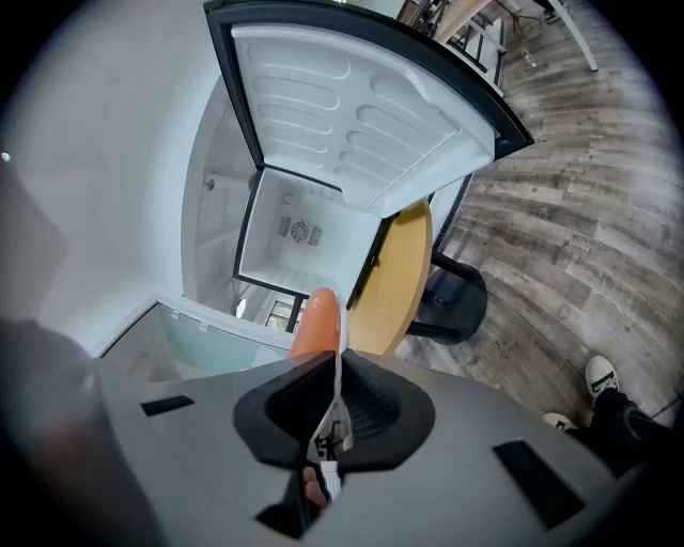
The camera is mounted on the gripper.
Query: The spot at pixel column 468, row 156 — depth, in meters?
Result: I'd say 0.176 m.
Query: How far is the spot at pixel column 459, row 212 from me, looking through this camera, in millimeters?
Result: Estimated at 1091 mm.
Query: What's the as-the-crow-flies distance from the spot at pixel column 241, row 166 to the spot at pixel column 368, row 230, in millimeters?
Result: Roughly 3503 mm.
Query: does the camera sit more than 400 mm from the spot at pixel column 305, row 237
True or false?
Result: true
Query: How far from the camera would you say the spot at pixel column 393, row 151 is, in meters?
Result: Estimated at 0.256 m.
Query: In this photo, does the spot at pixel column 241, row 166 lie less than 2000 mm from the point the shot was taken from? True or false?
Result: false
